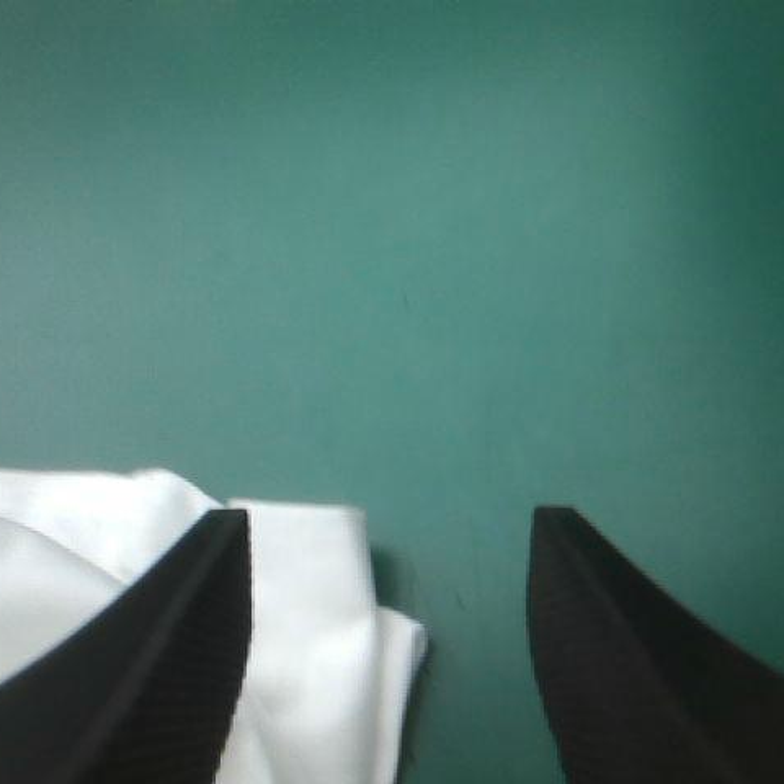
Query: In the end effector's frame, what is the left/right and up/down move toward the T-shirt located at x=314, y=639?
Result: Left: 1.7 cm, then down: 4.7 cm.
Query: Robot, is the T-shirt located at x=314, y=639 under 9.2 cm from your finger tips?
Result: Yes.
